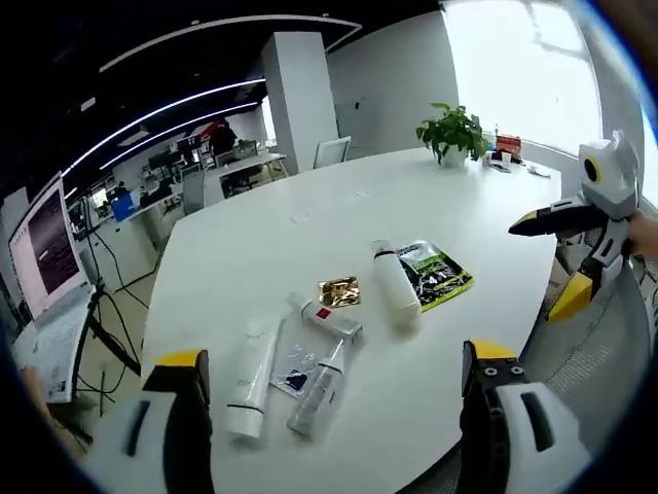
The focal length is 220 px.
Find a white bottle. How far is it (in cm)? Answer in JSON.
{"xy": [403, 304], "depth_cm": 25.3}
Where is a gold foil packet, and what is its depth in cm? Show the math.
Location: (341, 292)
Edges: (320, 296), (358, 289)
Apparent size = sqrt((358 - 320)^2 + (296 - 289)^2) = 39 px
Actual size: about 6.3 cm
Distance from the camera = focal length * actual size / apparent size = 220 * 6.3 / 39 = 35.5 cm
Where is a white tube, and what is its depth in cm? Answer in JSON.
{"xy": [245, 409], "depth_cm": 16.5}
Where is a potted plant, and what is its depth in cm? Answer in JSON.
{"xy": [453, 136], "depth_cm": 80.5}
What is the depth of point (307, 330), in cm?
28.6
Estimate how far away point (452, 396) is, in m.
0.168
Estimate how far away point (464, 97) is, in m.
1.711
